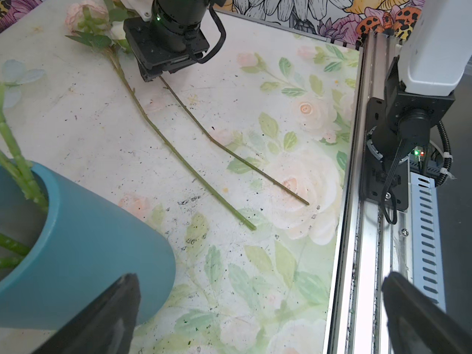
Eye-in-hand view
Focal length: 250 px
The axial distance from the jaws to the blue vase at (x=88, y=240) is 4.5 cm.
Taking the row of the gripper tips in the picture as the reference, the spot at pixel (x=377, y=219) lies above it.
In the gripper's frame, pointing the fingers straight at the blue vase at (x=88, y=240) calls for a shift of 10.2 cm left and 2.3 cm down.
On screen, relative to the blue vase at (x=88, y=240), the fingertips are lower.
